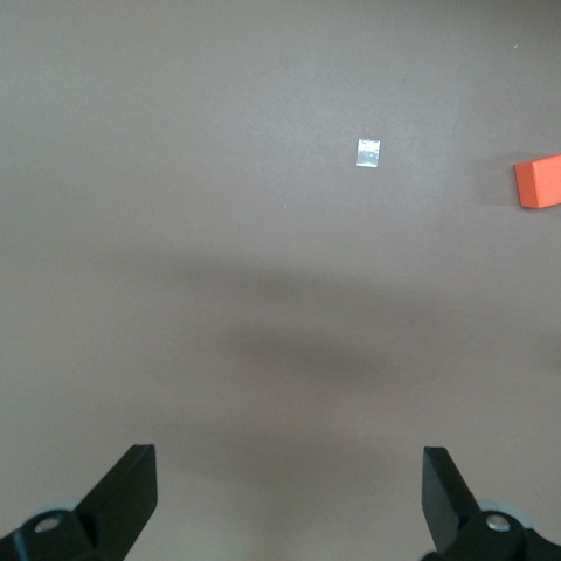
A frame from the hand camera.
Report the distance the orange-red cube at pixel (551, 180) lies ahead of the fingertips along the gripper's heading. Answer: approximately 321 mm
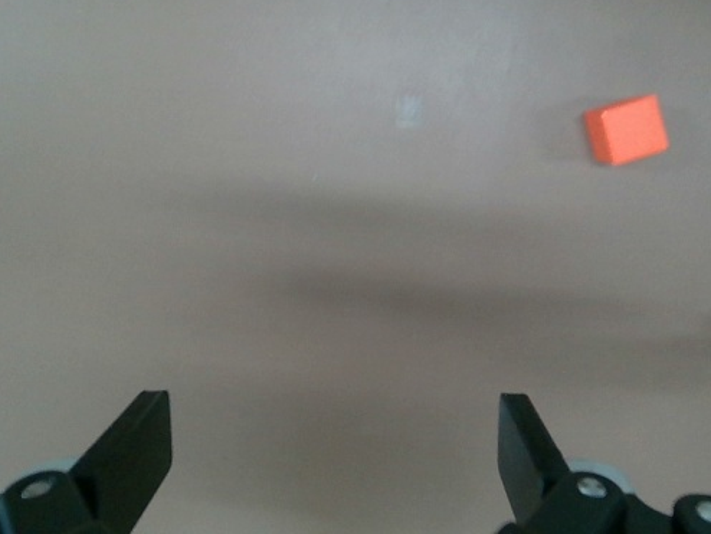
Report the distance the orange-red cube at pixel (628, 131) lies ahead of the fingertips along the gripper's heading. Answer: approximately 333 mm
